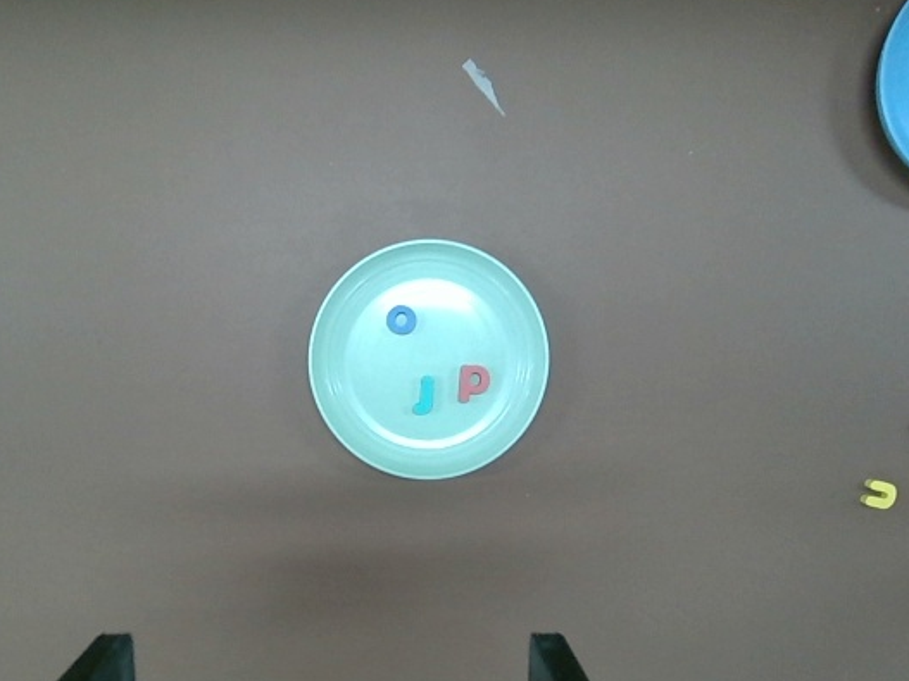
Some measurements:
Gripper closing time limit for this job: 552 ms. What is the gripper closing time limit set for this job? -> The gripper closing time limit is 552 ms.
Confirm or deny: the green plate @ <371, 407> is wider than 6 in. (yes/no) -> Yes
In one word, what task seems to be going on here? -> Sorting
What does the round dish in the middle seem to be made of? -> Plastic
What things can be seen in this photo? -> Two plates, four toy letters, a pale scrap, gripper tips
